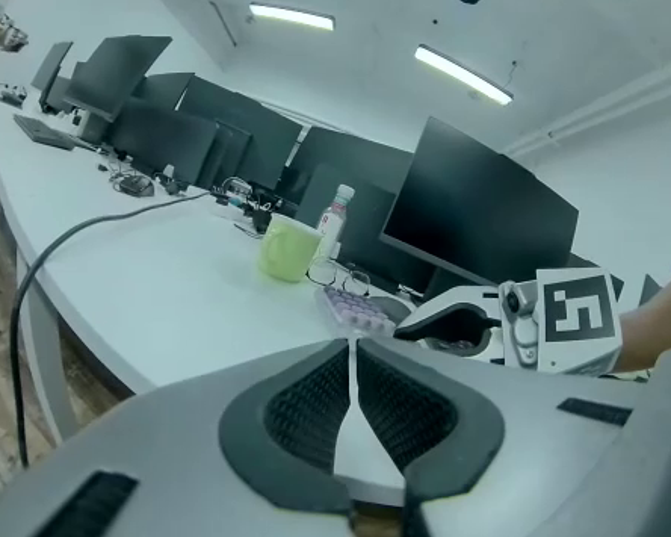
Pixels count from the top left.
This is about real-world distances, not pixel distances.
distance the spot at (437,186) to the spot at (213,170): 28.2 inches
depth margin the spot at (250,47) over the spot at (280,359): 112.1 inches
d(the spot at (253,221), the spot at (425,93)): 145.9 inches
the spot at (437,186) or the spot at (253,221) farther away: the spot at (253,221)
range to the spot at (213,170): 27.6 inches
